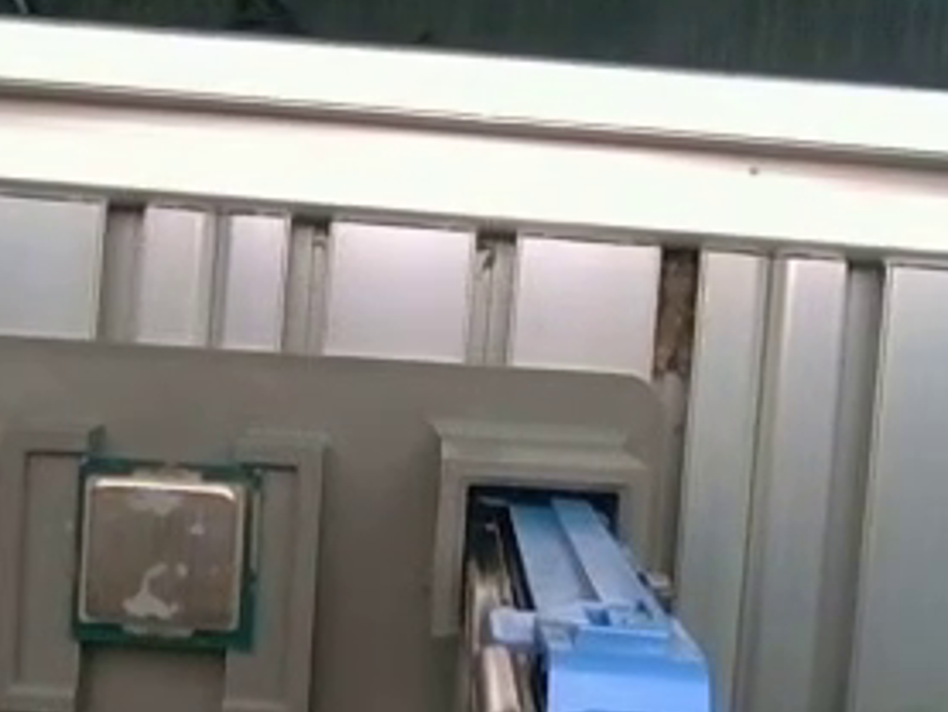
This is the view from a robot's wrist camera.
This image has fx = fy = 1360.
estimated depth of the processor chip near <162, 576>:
27.0 centimeters
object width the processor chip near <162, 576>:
3.4 centimeters
